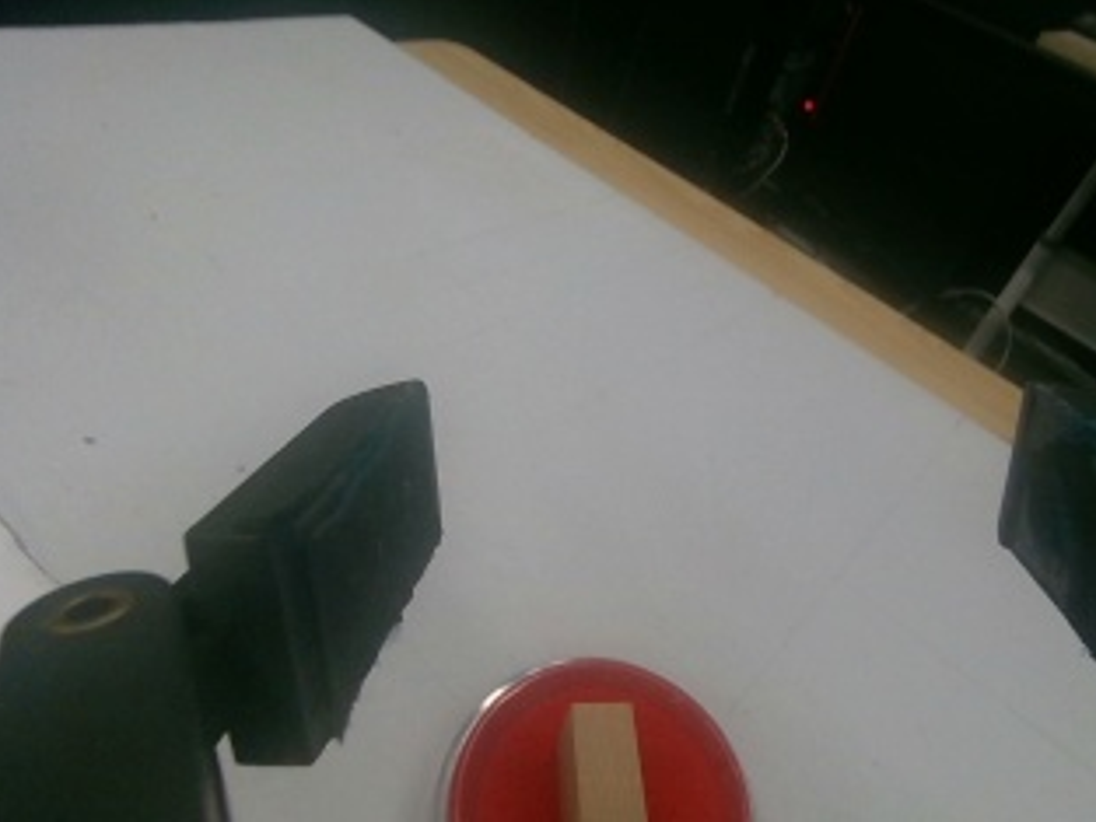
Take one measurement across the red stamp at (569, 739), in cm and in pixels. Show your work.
True size ≈ 7.0 cm
Endpoints: (463, 739), (726, 739)
Size in pixels = 726 − 463 = 263 px
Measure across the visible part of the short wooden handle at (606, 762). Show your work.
True size ≈ 1.8 cm
Endpoints: (562, 762), (639, 762)
Size in pixels = 639 − 562 = 77 px
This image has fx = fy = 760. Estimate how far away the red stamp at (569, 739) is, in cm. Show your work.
Depth = focal length × true size ÷ size in pixels = 760 × 7.0 ÷ 263 = 20.2 cm
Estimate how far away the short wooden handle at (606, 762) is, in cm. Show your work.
Depth = focal length × true size ÷ size in pixels = 760 × 1.8 ÷ 77 = 17.8 cm
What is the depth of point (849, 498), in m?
0.32
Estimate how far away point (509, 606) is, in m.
0.23
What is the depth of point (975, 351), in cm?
161.3
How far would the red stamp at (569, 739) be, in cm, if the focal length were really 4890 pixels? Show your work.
Depth = focal length × true size ÷ size in pixels = 4890 × 7.0 ÷ 263 = 130.2 cm
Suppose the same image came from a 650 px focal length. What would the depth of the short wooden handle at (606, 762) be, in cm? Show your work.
Depth = focal length × true size ÷ size in pixels = 650 × 1.8 ÷ 77 = 15.2 cm
